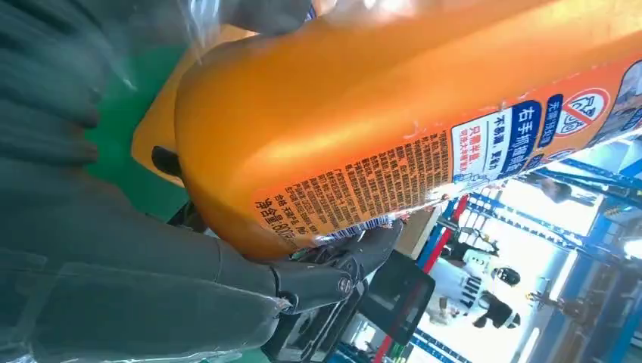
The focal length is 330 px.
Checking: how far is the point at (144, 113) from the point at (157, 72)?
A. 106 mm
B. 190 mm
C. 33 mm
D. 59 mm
C
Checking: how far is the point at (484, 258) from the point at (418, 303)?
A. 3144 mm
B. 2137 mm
B
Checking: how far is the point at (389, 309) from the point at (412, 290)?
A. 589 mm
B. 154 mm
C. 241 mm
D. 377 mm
B
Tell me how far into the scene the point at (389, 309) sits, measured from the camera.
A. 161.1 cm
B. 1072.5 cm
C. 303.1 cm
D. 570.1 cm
A
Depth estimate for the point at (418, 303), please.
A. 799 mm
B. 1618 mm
B
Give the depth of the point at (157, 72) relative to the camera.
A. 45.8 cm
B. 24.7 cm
B
